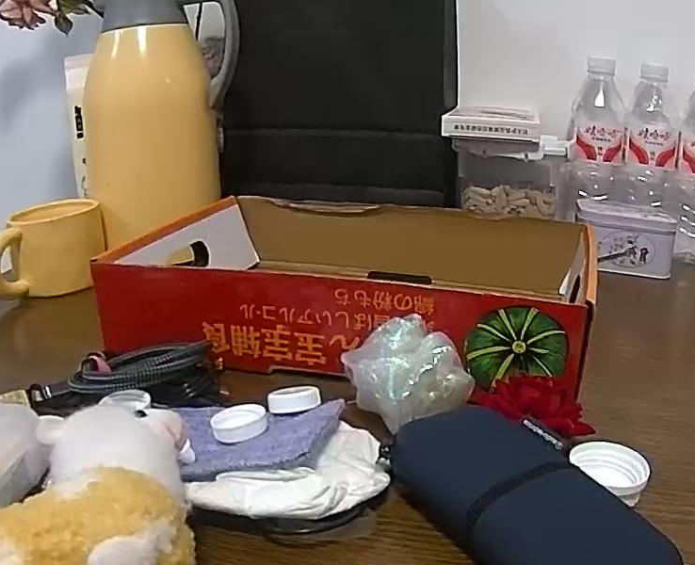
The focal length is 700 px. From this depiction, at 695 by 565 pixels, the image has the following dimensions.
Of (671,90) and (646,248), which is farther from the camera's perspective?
(671,90)

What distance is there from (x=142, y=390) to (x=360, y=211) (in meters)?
0.303

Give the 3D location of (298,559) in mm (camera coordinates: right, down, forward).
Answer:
(-21, 115, 275)

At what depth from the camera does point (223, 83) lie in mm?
678

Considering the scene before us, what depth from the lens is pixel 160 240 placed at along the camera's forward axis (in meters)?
0.549

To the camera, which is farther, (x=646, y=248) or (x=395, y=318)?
(x=646, y=248)

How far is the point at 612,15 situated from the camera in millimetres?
745

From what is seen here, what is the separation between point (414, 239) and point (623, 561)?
417 mm

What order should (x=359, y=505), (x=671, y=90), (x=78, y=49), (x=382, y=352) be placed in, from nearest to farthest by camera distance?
(x=359, y=505) < (x=382, y=352) < (x=671, y=90) < (x=78, y=49)

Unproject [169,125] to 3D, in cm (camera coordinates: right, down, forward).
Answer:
(-17.2, -15.9, 66.6)

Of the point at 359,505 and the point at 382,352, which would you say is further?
the point at 382,352

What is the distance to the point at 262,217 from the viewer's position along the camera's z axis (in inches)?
26.18

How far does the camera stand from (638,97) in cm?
74.8

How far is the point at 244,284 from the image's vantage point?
1.406 ft

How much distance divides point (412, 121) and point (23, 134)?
2.068ft

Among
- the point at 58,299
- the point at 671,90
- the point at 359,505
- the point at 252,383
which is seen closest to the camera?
the point at 359,505

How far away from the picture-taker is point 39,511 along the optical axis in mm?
217

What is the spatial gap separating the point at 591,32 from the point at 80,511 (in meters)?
0.760

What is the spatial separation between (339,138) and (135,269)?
367 mm

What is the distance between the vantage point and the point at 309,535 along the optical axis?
0.939 ft

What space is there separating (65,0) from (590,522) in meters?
0.779

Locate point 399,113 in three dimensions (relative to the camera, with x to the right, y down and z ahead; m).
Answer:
(0.055, -0.182, 0.733)

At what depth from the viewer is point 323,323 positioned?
1.379ft
